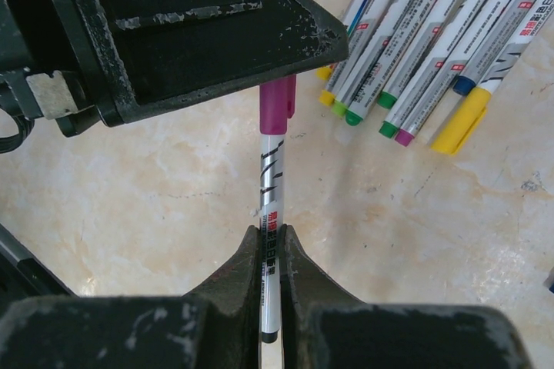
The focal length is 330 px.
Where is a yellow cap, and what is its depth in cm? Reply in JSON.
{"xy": [458, 130], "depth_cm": 18.8}
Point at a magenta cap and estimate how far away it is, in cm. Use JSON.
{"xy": [404, 137], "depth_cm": 19.9}
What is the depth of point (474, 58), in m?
0.184
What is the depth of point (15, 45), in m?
0.071
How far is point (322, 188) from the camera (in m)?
0.226
